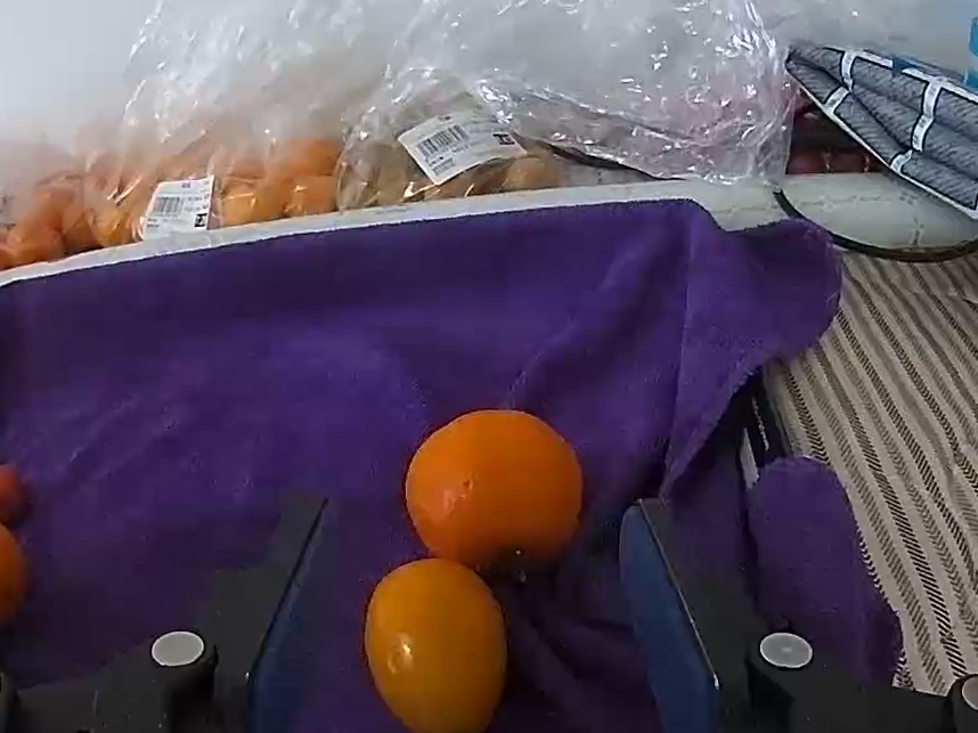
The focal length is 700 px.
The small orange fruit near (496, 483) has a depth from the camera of 6 inches.
